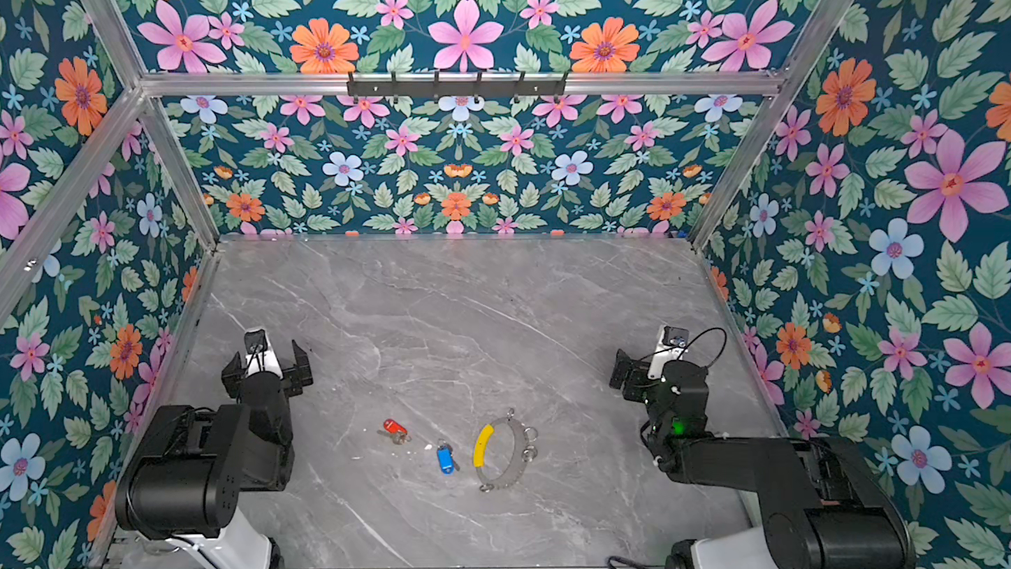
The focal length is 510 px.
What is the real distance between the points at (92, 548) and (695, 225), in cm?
139.1
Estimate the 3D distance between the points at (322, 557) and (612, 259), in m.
0.862
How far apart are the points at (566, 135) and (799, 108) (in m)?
0.416
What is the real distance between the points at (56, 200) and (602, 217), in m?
1.074
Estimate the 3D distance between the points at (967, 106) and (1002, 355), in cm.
31.4
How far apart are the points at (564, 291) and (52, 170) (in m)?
0.961
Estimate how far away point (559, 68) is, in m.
0.950
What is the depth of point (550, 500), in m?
0.853
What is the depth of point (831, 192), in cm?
86.6
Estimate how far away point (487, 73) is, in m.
0.950
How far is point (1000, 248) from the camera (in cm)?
61.5
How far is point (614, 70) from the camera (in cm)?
94.3
